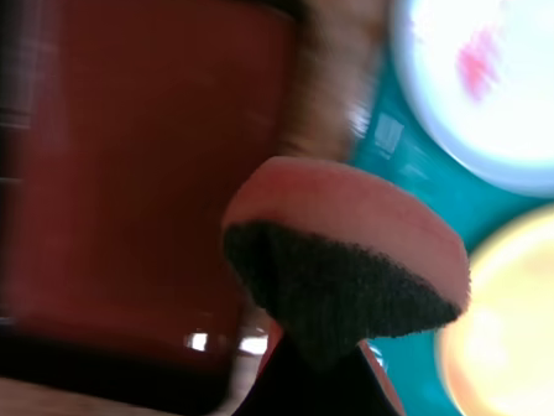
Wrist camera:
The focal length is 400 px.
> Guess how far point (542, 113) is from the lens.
23.0 cm
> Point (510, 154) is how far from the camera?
23.6 cm
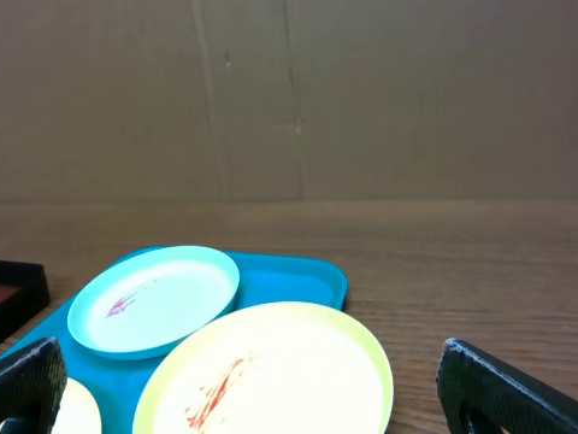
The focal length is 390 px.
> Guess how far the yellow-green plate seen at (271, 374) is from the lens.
32.0 cm
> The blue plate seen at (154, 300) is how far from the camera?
43.6 cm
